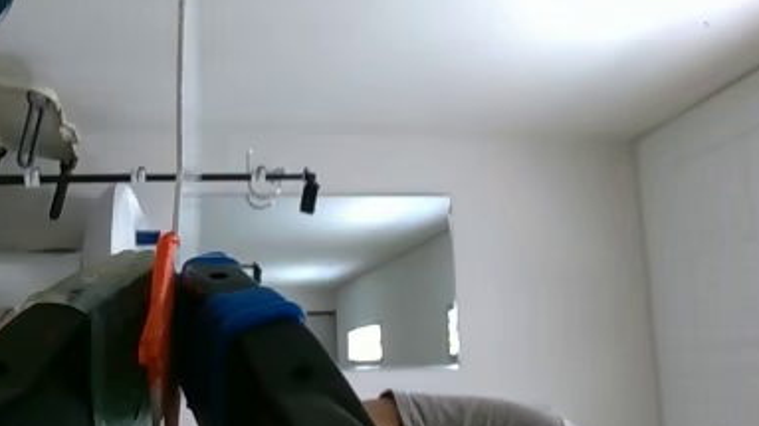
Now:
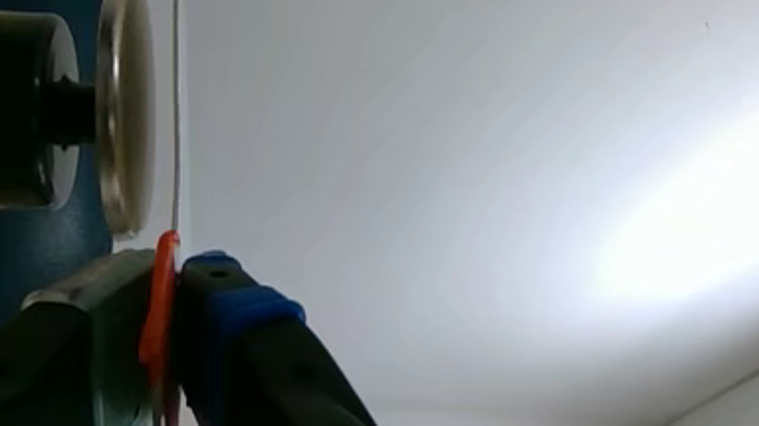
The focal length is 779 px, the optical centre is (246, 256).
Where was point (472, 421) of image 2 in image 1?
[440, 144]
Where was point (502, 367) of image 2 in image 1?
[473, 86]
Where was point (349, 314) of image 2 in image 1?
[314, 32]
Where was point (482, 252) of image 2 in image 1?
out of view
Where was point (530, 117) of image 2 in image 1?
out of view
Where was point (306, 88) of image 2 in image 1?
out of view
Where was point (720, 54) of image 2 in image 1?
out of view
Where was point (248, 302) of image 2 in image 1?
on the gripper
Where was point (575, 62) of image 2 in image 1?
out of view
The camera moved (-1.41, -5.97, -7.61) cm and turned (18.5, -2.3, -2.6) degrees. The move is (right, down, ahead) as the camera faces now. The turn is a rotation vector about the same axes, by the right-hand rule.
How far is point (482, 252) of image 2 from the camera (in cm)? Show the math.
Match in image 1: out of view, so can't triangulate
Depth: about 172.5 cm
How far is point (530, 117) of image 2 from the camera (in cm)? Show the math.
Match in image 1: out of view, so can't triangulate
Depth: about 134.6 cm
